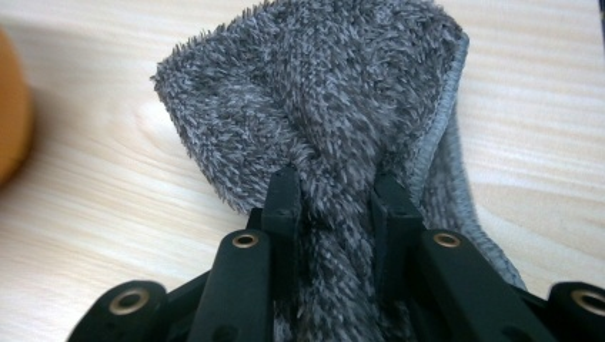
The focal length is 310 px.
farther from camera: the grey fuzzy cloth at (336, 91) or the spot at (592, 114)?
The spot at (592, 114).
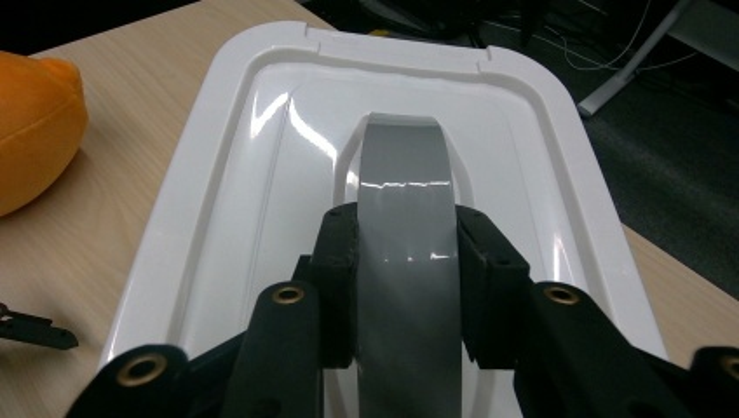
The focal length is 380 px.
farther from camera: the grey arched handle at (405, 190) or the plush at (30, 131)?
The plush.
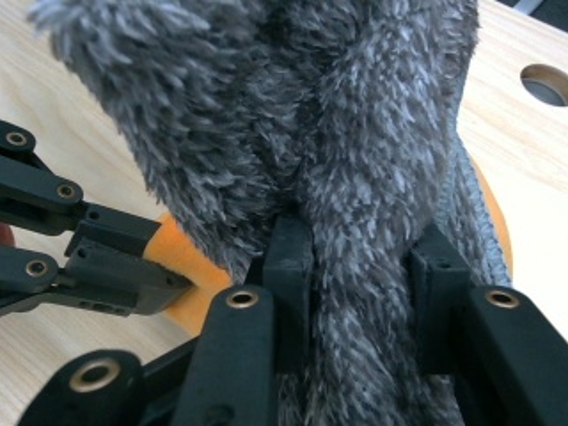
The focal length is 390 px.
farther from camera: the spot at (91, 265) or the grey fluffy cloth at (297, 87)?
The spot at (91, 265).
